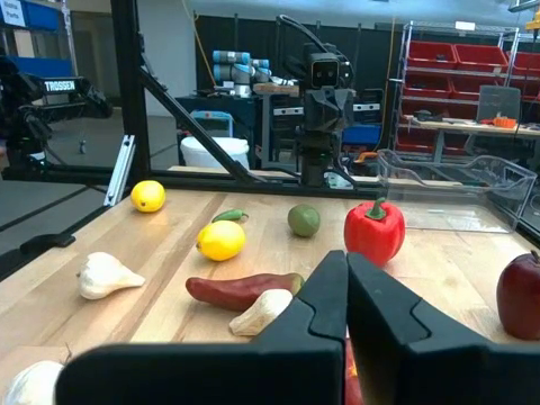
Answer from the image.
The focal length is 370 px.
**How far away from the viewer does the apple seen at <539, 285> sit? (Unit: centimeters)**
~34.4 cm

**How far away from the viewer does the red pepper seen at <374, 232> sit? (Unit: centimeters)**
~46.6 cm

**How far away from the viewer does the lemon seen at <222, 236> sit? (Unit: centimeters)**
~46.8 cm

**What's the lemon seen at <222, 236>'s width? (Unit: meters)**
~0.059 m

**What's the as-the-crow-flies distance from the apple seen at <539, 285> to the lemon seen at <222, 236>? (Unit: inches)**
~14.0 in

